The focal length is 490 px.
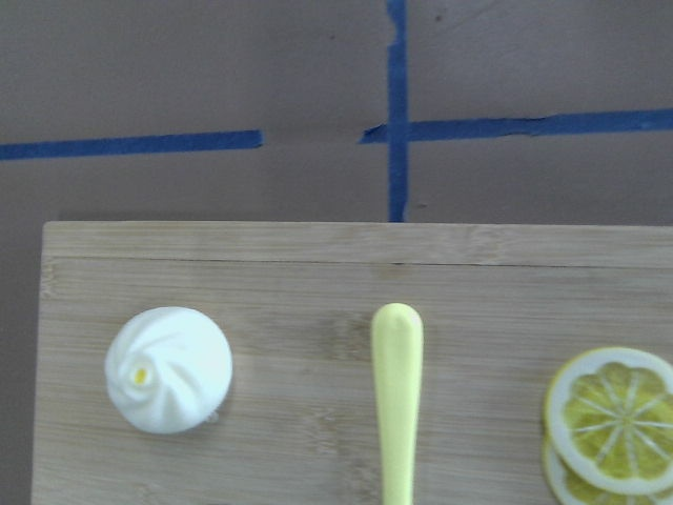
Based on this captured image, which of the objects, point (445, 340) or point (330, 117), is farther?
point (330, 117)

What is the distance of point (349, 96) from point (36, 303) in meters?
0.213

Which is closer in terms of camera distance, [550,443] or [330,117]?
[550,443]

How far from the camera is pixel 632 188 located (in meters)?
0.220

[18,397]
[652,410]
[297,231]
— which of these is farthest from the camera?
[18,397]

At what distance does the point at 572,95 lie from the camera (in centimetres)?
22.7

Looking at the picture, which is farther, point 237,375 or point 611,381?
point 237,375

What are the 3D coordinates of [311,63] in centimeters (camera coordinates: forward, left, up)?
(25.5, 1.4, 9.8)

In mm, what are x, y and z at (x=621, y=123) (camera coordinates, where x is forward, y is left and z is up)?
(223, -130, 58)

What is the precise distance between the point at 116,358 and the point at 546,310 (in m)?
0.191

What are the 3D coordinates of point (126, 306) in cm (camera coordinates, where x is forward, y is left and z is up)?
(25.5, 11.0, -2.9)

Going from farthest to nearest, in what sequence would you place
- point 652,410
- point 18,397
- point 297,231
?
point 18,397 → point 297,231 → point 652,410

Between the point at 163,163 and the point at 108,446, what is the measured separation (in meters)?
0.152

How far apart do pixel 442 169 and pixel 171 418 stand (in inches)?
6.68

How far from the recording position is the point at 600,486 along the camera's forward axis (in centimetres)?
19.4

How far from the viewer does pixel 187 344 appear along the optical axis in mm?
219

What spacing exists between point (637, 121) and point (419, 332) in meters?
0.139

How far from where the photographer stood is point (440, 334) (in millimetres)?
218

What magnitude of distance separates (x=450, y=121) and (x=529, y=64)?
0.147ft

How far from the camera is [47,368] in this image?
0.858 feet

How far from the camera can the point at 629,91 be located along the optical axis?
8.77 inches

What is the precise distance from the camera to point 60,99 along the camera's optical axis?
28.5 centimetres

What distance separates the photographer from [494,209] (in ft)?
0.760
